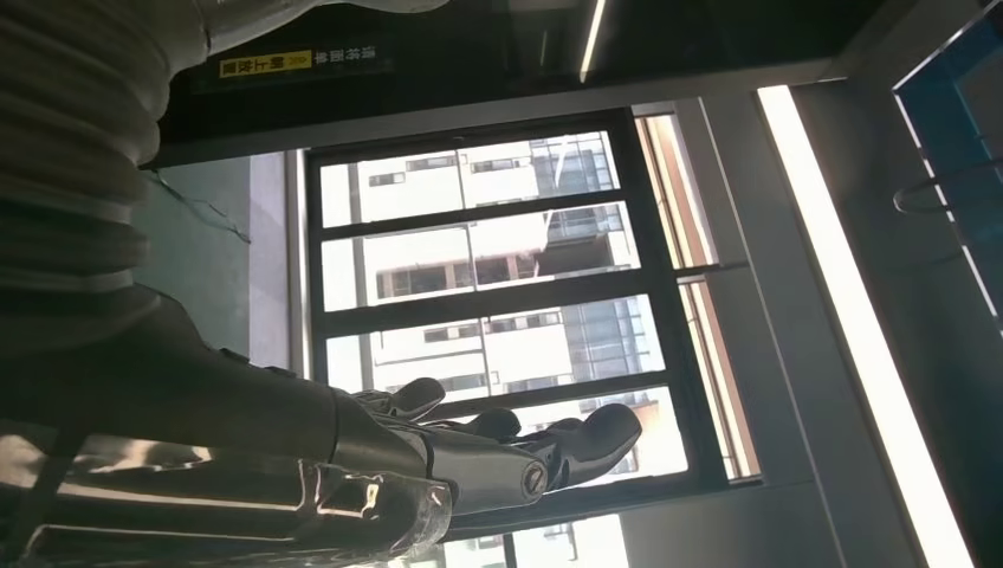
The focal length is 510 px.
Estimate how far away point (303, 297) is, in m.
2.607
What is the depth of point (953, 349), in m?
1.940
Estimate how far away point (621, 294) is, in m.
2.635
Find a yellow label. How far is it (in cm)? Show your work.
Pixel: (297, 59)
Endpoints: (219, 69), (312, 59)
Size in pixels = √((312 − 219)² + (69 − 59)²) = 94 px
True size ≈ 8.6 cm
Depth = focal length × true size ÷ size in pixels = 510 × 8.6 ÷ 94 = 46.7 cm
